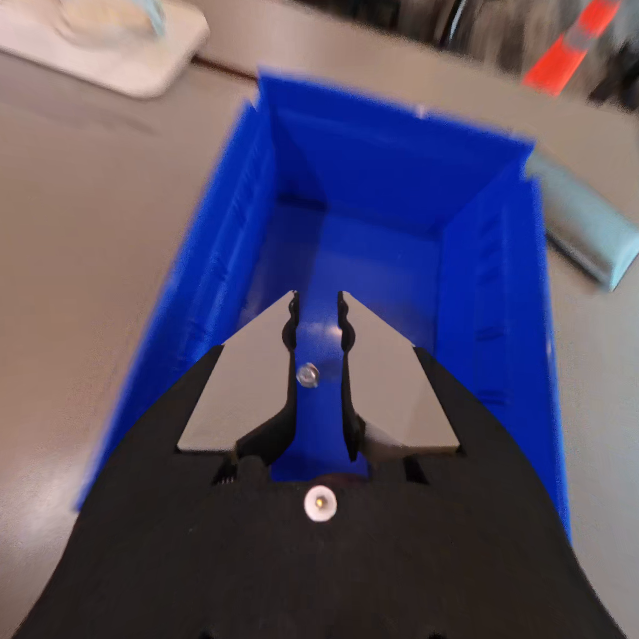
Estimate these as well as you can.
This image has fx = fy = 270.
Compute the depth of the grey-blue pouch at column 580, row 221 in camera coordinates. Around 314mm
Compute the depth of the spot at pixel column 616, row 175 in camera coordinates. Around 359mm
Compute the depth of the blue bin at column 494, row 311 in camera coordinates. Around 195mm
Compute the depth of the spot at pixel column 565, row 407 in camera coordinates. Around 250mm
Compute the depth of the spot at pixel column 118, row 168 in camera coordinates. Around 275mm
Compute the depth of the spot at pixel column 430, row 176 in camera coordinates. Around 239mm
